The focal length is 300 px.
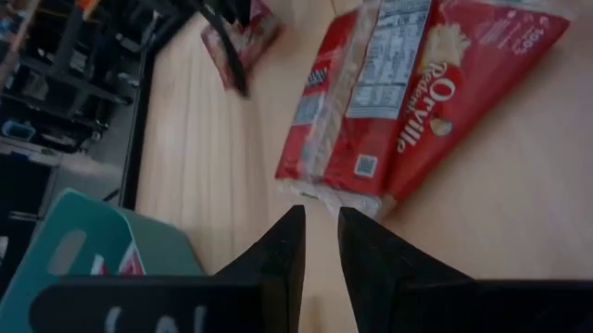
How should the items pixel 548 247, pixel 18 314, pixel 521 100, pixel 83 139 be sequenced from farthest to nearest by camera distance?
pixel 83 139, pixel 18 314, pixel 521 100, pixel 548 247

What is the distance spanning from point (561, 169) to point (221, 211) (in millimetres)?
284

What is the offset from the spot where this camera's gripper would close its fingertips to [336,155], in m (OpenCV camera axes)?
(0.017, -0.029, 0.106)

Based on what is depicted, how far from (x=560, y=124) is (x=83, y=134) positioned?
4.646 m

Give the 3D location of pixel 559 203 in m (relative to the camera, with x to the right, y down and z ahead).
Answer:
(0.136, 0.017, 0.155)

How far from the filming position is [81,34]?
3299 mm

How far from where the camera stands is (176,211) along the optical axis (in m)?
0.384

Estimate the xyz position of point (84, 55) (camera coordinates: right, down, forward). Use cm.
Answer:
(-248.4, -132.2, 344.4)

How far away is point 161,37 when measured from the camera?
1.949 feet

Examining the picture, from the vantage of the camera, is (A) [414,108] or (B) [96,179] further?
(B) [96,179]

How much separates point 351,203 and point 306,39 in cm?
20.3

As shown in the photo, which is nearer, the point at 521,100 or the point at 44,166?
the point at 521,100

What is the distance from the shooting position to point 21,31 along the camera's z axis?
9.906ft

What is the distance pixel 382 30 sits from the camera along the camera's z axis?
8.58 inches

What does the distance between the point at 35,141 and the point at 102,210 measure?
448.6 centimetres

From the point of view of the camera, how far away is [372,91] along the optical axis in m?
0.208

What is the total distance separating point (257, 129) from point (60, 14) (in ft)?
13.940

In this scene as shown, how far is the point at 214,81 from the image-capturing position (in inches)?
16.73

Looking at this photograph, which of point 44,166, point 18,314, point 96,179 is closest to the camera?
point 18,314

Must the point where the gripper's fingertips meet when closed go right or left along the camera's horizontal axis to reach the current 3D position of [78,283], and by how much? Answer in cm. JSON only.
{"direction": "left", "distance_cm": 3.5}

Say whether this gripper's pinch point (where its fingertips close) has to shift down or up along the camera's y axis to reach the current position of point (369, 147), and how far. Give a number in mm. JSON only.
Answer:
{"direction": "up", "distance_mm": 34}

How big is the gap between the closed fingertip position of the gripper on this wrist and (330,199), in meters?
0.111

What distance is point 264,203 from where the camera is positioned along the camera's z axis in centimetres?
28.8

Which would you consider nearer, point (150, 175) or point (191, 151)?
point (191, 151)

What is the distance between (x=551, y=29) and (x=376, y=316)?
17.2 centimetres

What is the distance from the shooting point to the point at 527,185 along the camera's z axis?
0.165 meters

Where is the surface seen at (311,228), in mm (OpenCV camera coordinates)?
(11, 48, 247)
